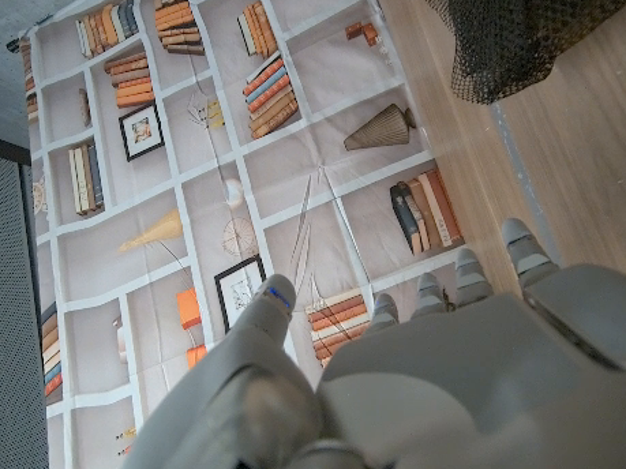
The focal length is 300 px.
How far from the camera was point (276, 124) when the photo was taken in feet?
2.04

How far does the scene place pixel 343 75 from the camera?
59.8 centimetres

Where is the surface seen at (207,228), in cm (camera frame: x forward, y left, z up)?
(62.5, 19.9, 1.1)

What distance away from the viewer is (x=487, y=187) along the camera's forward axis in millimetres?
330

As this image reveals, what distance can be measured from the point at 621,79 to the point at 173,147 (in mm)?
718

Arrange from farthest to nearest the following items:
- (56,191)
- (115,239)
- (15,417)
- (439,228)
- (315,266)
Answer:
(15,417) > (56,191) > (115,239) > (315,266) > (439,228)

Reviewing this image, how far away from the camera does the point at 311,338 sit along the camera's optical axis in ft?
1.72

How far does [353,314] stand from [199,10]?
0.72m

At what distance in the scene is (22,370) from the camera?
124.4 cm

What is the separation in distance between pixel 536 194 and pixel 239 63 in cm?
64.0

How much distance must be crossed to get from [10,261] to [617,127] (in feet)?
5.85

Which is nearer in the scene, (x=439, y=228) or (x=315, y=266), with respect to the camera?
(x=439, y=228)

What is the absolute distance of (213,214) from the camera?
62.7 centimetres

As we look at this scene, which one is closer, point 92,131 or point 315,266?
point 315,266

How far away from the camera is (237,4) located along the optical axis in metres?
0.71

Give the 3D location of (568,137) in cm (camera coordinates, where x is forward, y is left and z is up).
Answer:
(17.7, -16.6, 5.9)

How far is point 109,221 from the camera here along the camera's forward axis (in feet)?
2.31

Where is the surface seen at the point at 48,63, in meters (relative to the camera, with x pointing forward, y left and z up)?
(0.869, 0.655, 0.396)

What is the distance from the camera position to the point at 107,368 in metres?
0.63

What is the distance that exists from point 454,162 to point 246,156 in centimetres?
40.0

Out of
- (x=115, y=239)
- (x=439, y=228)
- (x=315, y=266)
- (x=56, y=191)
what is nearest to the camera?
(x=439, y=228)

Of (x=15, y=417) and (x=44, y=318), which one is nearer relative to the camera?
(x=44, y=318)

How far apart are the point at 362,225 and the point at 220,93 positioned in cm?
41.0
